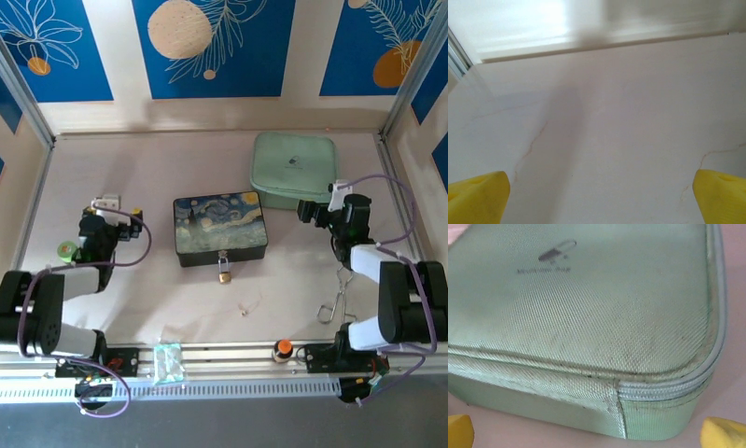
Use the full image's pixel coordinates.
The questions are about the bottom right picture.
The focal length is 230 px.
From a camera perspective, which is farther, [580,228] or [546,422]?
[580,228]

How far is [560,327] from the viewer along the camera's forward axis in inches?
5.61

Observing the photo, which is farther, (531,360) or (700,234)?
(700,234)

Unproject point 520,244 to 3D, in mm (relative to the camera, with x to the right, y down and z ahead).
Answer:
(-75, -89, 222)

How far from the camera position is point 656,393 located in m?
0.114

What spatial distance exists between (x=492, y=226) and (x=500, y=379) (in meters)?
0.195

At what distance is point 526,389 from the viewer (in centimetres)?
13.7

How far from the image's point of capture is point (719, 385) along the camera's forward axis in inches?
7.87

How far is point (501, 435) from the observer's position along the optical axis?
7.69 inches

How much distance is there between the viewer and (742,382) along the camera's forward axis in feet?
0.653

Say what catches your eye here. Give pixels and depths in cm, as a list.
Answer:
- mint-green zip case [574,310]: 14.9 cm

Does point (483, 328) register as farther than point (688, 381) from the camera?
Yes

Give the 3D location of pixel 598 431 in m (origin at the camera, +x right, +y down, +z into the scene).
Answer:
(0.001, 0.075, 0.177)

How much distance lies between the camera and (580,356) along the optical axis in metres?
0.129

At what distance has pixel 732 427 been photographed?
3.17 inches

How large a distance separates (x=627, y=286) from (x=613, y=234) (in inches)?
2.88

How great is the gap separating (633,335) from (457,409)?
19.6cm

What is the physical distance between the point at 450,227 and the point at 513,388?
45.6cm
